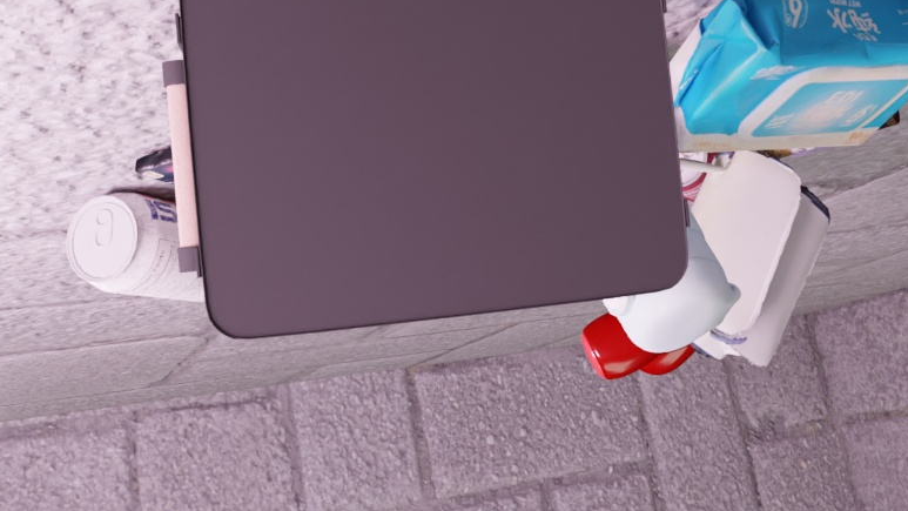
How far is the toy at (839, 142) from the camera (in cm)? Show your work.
Edge pixels: (792, 147), (872, 135)
True size ≈ 7.2 cm
Apparent size = sqrt((872 - 792)^2 + (147 - 135)^2) = 81 px
Focal length ≈ 1080 px
Depth = focal length * true size / apparent size = 1080 * 7.2 / 81 = 96.0 cm
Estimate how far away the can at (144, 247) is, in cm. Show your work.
Edge pixels: (75, 273), (197, 274)
True size ≈ 9.8 cm
Apparent size = sqrt((197 - 75)^2 + (274 - 273)^2) = 122 px
Depth = focal length * true size / apparent size = 1080 * 9.8 / 122 = 86.8 cm
